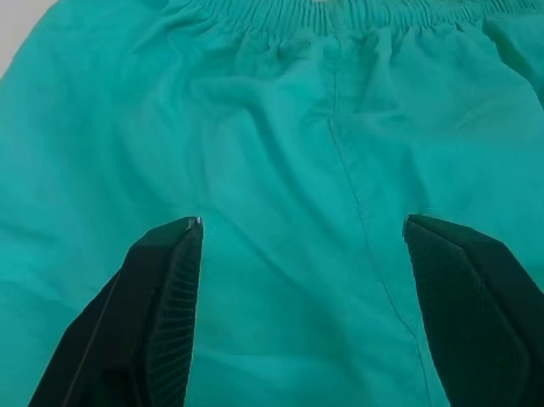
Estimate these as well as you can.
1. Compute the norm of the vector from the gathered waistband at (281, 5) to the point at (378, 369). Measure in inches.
7.0 in
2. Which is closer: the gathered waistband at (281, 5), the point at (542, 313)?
The point at (542, 313)
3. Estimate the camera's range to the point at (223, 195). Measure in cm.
17.1 cm
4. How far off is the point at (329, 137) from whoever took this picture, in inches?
7.4 in
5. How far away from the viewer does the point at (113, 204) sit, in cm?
17.0 cm
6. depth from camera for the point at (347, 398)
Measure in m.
0.133 m
